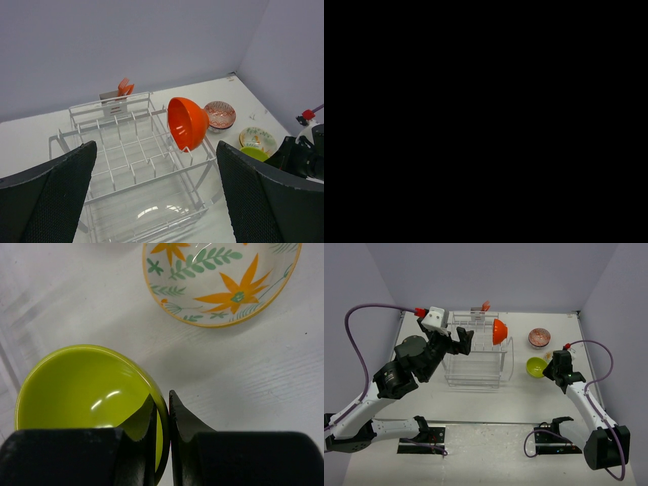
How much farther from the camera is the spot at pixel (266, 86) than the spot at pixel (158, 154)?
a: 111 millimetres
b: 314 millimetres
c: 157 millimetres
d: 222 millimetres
d
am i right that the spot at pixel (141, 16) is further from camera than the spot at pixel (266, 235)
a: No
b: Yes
b
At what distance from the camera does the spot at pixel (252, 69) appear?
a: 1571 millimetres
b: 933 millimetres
b
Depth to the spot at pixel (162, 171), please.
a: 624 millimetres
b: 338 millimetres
a
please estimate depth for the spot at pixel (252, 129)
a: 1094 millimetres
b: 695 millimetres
b
